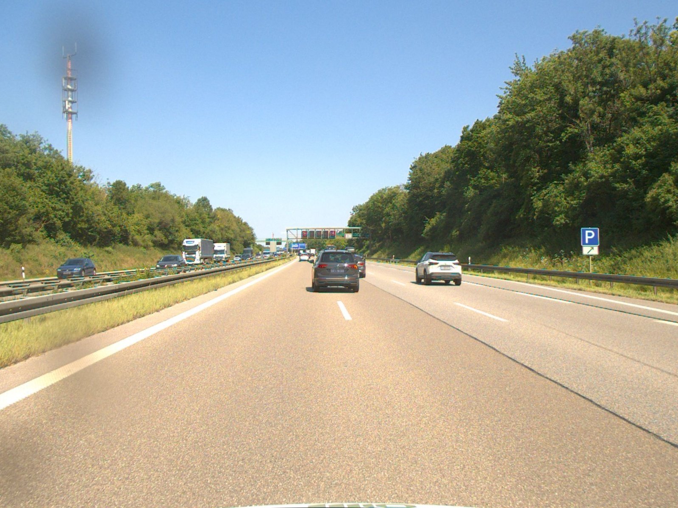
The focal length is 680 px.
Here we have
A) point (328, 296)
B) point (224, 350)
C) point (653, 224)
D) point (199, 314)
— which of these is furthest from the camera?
point (653, 224)

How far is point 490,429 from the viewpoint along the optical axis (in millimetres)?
6063

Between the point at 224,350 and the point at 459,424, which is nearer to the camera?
the point at 459,424

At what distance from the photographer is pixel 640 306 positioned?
69.0ft

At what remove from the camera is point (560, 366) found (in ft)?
31.2

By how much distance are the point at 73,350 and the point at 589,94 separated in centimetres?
4800

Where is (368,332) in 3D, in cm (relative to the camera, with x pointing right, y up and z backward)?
(57, -145, -1328)

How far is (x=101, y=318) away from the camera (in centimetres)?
1296

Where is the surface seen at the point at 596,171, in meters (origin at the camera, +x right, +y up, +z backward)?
(17.61, 5.38, -47.23)

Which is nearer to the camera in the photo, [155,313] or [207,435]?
[207,435]

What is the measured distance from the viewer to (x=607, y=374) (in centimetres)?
891

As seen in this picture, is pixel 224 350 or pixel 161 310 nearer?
pixel 224 350

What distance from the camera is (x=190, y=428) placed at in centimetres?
592

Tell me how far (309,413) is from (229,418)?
0.75 m

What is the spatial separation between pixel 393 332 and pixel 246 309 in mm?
6010

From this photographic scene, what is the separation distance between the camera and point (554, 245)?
53.4 metres

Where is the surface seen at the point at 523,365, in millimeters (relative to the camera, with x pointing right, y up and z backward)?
(2544, -1476, -9513)

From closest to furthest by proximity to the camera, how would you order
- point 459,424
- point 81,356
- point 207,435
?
point 207,435
point 459,424
point 81,356

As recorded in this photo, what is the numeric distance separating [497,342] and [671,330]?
480cm

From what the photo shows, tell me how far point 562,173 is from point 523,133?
8.49 m

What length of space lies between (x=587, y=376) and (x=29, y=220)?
76.4 meters

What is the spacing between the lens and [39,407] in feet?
21.6

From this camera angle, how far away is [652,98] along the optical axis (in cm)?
4731
